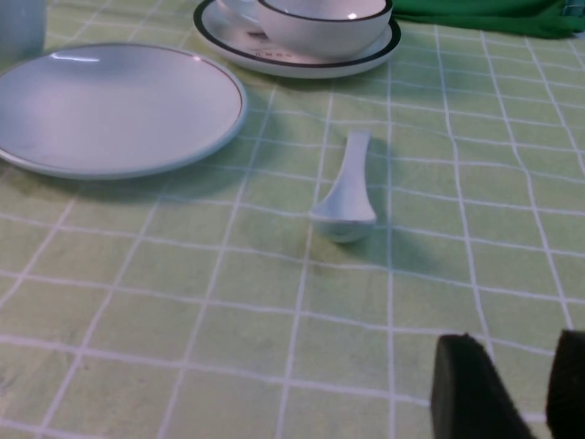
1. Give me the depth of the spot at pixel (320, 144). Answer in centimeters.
40.2 centimeters
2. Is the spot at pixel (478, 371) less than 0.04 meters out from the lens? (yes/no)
No
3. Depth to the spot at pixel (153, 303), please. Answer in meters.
0.282 meters
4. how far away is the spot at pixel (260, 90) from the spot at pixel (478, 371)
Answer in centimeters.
39.2 centimeters
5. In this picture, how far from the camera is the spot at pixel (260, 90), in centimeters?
45.8 centimeters
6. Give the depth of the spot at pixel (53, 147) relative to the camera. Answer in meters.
0.365 meters
